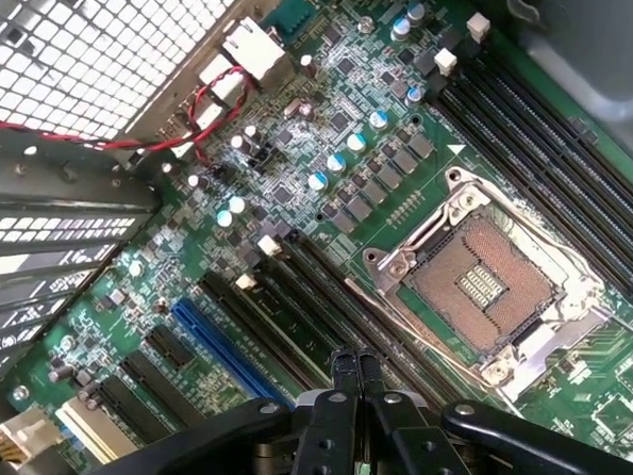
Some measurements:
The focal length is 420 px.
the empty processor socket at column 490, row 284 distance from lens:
20.1 cm.
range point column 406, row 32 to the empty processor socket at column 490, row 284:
12.6 cm.
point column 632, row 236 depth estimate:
18.9 cm.
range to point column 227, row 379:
22.1 cm.
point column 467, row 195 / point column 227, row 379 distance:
15.4 cm.
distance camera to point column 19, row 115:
13.5 cm.
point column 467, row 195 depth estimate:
19.5 cm.
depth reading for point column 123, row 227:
20.6 cm.
